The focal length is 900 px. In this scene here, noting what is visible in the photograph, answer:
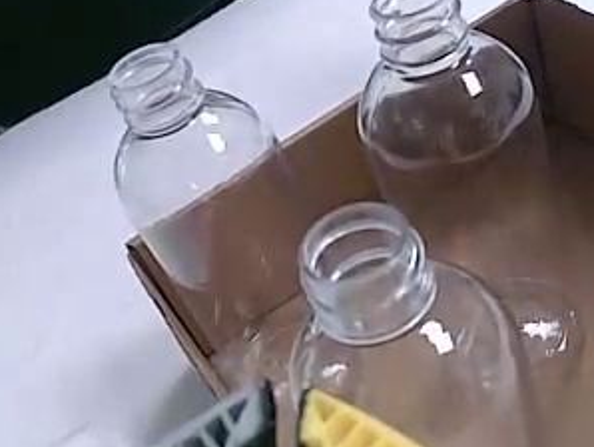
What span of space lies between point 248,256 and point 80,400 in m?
0.110

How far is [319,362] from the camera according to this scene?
0.520 feet

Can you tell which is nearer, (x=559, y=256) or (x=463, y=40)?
(x=463, y=40)

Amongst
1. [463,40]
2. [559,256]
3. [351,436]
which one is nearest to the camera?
[351,436]

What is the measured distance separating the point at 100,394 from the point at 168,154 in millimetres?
131

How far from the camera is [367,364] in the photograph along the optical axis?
0.502 feet

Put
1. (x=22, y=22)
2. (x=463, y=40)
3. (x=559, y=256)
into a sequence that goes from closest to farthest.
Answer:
(x=463, y=40), (x=559, y=256), (x=22, y=22)

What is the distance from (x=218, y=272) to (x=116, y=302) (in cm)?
12.2

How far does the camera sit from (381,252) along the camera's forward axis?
0.482ft

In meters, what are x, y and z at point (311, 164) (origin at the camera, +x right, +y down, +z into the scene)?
(0.005, -0.021, 0.319)

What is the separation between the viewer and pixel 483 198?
23.7cm

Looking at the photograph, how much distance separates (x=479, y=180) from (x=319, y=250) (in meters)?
0.093

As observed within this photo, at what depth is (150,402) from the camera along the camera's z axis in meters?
0.324

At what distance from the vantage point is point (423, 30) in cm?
21.1

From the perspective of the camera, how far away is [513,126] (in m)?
0.225

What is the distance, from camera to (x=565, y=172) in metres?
0.333

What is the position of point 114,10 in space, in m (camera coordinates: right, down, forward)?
(-0.137, -0.160, 0.690)

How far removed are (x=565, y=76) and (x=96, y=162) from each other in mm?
253

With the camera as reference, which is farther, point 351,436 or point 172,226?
point 172,226

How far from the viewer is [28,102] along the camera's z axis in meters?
0.693

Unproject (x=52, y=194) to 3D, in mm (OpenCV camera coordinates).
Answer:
(-125, -15, 468)

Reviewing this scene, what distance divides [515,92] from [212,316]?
4.55 inches

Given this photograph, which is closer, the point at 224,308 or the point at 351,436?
the point at 351,436
